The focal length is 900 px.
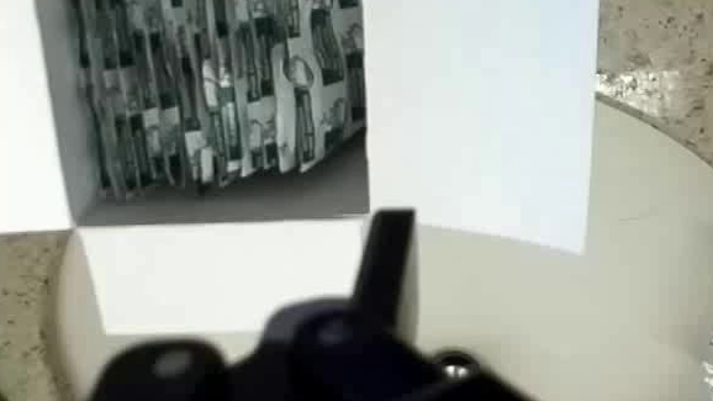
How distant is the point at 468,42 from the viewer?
252mm

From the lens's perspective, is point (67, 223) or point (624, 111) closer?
point (67, 223)

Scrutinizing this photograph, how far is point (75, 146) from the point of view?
313 mm

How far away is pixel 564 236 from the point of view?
0.259 meters

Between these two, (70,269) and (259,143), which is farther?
(70,269)

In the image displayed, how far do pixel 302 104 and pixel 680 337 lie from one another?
277mm

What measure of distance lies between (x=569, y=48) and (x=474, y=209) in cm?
5.8

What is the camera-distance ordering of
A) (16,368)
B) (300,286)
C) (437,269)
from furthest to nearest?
(16,368) → (437,269) → (300,286)

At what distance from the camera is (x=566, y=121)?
24.6 centimetres

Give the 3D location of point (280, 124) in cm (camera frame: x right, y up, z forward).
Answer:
(-2.5, 2.6, 31.0)

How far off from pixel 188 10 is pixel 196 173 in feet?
0.186

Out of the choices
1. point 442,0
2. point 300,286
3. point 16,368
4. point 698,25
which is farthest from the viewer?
point 16,368

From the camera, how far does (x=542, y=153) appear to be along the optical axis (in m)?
0.253

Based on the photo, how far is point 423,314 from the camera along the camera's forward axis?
504 millimetres

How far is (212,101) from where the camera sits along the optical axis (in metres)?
0.311

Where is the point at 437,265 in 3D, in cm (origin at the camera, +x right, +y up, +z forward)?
(4.4, -3.5, 48.7)

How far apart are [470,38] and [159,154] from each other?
0.125 m

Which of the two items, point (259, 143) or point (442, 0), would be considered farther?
point (259, 143)

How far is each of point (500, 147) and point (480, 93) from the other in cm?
1.7

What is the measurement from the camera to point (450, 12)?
25.1 centimetres

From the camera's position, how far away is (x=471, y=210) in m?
0.271

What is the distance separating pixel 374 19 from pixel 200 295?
0.381ft

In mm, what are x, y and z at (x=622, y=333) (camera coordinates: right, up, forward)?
(144, -73, 483)
